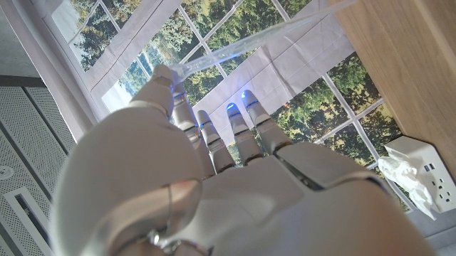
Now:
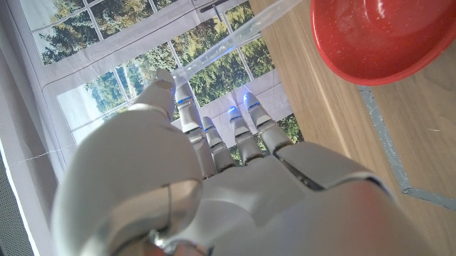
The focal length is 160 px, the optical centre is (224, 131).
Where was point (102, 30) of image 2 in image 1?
[117, 20]
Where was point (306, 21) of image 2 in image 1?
out of view
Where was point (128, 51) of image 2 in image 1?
[143, 34]
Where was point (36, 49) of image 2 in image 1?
[76, 59]
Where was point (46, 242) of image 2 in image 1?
hidden
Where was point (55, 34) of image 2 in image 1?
[84, 39]
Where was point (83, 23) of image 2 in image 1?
[101, 19]
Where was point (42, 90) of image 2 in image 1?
[91, 95]
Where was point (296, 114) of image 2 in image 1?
[359, 52]
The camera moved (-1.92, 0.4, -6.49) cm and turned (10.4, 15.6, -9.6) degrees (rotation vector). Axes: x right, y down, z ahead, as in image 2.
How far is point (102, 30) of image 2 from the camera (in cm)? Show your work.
In image 1: (117, 20)
Lens distortion: small, but non-square pixels can throw off triangulation
Depth by eye ≈ 52.5 cm
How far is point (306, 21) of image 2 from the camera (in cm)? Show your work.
In image 1: out of view, so can't triangulate
Depth by eye ≈ 32.5 cm
